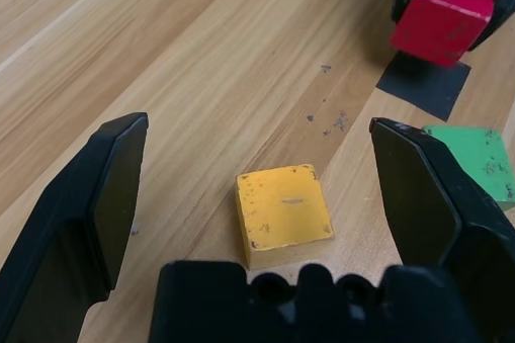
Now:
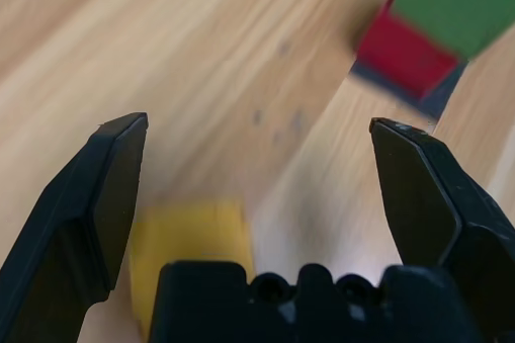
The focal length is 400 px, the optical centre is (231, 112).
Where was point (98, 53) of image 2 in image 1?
[188, 71]
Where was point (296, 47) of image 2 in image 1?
[336, 65]
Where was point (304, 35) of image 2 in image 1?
[341, 57]
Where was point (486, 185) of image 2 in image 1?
hidden
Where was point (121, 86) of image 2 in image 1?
[208, 95]
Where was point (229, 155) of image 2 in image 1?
[292, 143]
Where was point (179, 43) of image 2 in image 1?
[248, 64]
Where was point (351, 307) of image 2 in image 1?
on the gripper
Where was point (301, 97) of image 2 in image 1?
[342, 102]
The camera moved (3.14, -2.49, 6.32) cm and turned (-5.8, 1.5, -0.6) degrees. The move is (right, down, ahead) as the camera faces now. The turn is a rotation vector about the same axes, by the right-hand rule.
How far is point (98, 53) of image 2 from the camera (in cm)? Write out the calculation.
Same point in image 1: (188, 71)
Lens distortion: small
Corrected for the turn = (188, 71) rotated by (5.8, -1.5, 0.6) degrees = (177, 29)
Parallax in x = 177 - 98 = 79 px
Pixels from centre = 177 - 231 = -54 px
Depth = (focal length * move right - pixels from centre * move ahead) / parallax = (400 * 3.14 - (-54) * 6.32) / 79 = (1256 - (-341.28)) / 79 = 1597.28 / 79 = 20.2 cm
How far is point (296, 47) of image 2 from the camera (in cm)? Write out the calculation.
Same point in image 1: (336, 65)
Lens distortion: small
Corrected for the turn = (336, 65) rotated by (5.8, -1.5, 0.6) degrees = (327, 25)
Parallax in x = 327 - 296 = 31 px
Pixels from centre = 327 - 231 = 96 px
Depth = (focal length * move right - pixels from centre * move ahead) / parallax = (400 * 3.14 - 96 * 6.32) / 31 = (1256 - 606.72) / 31 = 649.28 / 31 = 20.9 cm
